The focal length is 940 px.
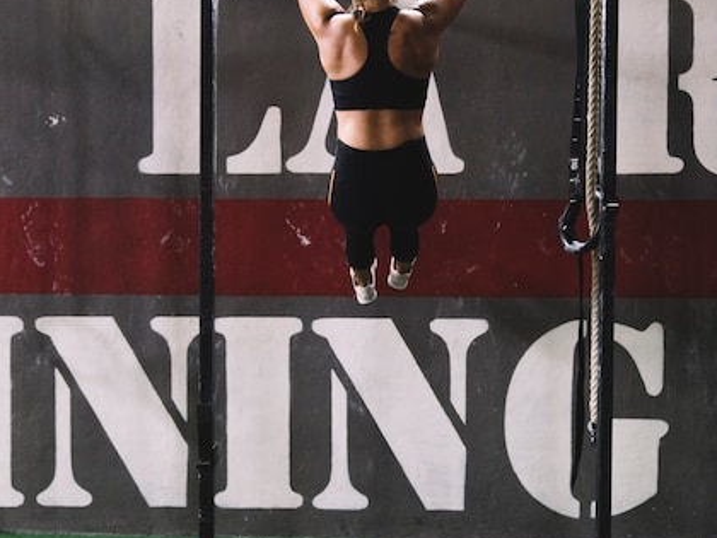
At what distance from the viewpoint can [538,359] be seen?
3822 mm

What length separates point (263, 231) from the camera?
385 cm

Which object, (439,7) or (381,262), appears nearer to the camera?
(439,7)

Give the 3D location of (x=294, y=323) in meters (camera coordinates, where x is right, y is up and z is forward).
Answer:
(-0.26, -0.22, 3.85)

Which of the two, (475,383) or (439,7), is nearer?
(439,7)

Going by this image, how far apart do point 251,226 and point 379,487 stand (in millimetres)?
1197

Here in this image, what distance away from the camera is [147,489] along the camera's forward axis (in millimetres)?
3939

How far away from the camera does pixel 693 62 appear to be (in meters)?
3.72

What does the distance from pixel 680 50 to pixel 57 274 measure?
8.85 ft

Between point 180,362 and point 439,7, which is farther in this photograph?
point 180,362

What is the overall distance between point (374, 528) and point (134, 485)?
1.02 meters

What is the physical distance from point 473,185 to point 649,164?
2.34 ft

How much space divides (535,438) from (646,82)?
150 centimetres

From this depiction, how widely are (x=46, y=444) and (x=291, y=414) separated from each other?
1.03 meters

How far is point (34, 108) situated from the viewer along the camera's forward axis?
3.87 meters

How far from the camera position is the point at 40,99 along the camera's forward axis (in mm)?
3864

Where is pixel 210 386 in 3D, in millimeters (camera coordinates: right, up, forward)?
(-415, -330, 2649)

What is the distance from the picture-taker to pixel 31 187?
12.8ft

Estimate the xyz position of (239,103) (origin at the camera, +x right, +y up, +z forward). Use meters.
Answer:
(-0.49, 0.68, 3.82)

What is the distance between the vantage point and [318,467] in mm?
3899

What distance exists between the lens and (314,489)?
154 inches
